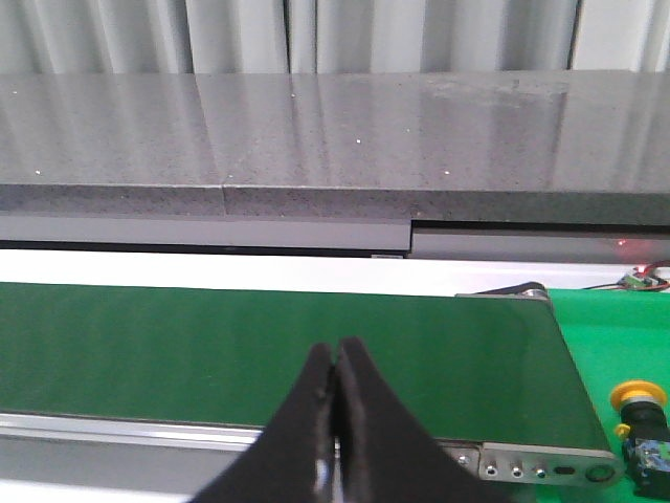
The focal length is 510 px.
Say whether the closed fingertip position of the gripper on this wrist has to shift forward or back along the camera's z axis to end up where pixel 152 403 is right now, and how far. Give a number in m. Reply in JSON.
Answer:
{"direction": "forward", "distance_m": 0.232}

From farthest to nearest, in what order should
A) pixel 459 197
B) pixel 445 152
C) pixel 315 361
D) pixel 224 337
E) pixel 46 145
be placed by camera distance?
pixel 46 145 → pixel 445 152 → pixel 459 197 → pixel 224 337 → pixel 315 361

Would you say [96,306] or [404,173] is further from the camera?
[404,173]

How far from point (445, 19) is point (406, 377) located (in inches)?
37.78

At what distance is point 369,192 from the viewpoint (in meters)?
0.582

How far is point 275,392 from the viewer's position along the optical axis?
1.159 feet

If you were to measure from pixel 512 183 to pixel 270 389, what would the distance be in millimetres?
370

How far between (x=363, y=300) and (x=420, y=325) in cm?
5.5

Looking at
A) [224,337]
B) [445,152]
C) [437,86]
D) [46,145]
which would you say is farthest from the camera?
[437,86]

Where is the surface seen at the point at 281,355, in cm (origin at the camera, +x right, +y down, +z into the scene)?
(-3.8, 8.7, 38.4)

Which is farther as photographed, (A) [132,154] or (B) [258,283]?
(A) [132,154]

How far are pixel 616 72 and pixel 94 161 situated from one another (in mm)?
968

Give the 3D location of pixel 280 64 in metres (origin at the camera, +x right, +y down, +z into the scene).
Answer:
(-0.118, -0.397, 1.176)

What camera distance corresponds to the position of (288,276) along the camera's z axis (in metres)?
0.602

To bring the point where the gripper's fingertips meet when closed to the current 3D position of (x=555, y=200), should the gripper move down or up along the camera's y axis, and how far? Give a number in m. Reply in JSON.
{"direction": "up", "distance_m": 0.074}

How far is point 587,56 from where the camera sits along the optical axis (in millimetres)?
1071

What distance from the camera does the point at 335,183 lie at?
0.596 metres

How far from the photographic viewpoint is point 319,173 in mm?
625

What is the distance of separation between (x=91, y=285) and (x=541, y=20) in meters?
1.023

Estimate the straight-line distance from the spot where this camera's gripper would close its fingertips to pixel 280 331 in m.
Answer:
0.297

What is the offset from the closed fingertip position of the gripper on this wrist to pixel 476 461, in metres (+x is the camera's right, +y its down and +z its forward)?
(0.085, 0.102, 0.197)

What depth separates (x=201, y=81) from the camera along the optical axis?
1.055m

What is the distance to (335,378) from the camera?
94 mm

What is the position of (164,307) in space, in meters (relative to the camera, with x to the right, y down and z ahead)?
(-0.142, 0.058, 0.441)

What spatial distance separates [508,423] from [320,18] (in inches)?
39.31

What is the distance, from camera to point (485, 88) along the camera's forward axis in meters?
0.953
